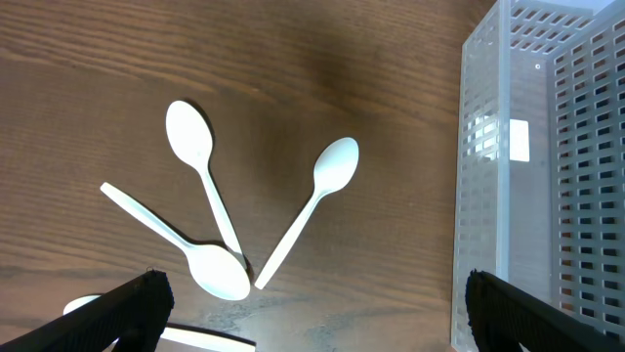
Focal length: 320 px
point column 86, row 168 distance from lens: 29 cm
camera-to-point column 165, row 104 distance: 31 cm
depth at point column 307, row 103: 32 cm
